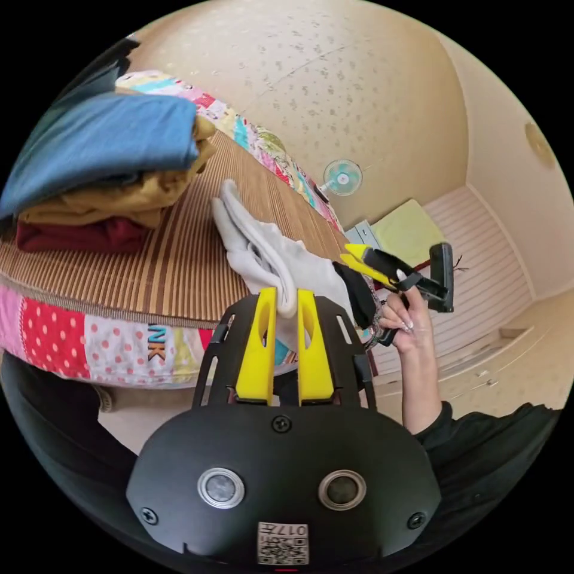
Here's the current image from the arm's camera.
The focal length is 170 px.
- Depth to the spot at pixel x=413, y=245, please. Answer in cm. Format: JSON
- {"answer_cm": 261}
- Is the spot at pixel x=214, y=168 less than 26 centimetres from the camera? Format: JSON
- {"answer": false}
- What's the as-the-crow-flies distance from the spot at pixel x=209, y=311 to the spot at pixel x=370, y=207? Answer in cm. Format: JSON
- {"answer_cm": 351}
